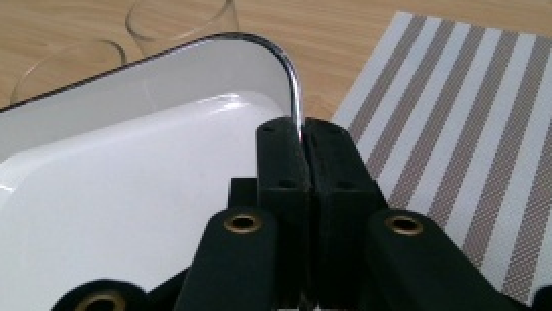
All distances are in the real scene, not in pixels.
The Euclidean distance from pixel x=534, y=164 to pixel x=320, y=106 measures 5.5 in.
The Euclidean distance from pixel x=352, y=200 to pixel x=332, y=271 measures 0.5 in.
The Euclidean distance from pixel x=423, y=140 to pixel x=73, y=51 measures 9.2 in.
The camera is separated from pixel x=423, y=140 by 11.2 in.
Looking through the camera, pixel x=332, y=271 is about 3.0 in away.
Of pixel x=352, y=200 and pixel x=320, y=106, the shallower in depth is pixel x=352, y=200.
